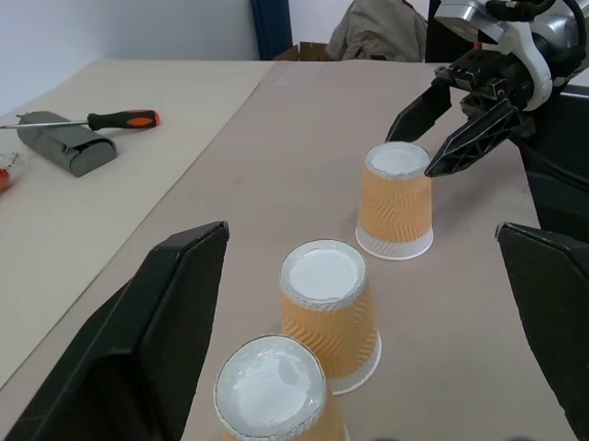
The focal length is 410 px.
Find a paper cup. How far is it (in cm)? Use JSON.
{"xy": [326, 307], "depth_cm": 22.2}
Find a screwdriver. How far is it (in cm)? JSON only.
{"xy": [130, 119], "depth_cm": 55.9}
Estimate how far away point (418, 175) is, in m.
0.318
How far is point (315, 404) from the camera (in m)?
0.175
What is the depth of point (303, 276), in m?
0.237
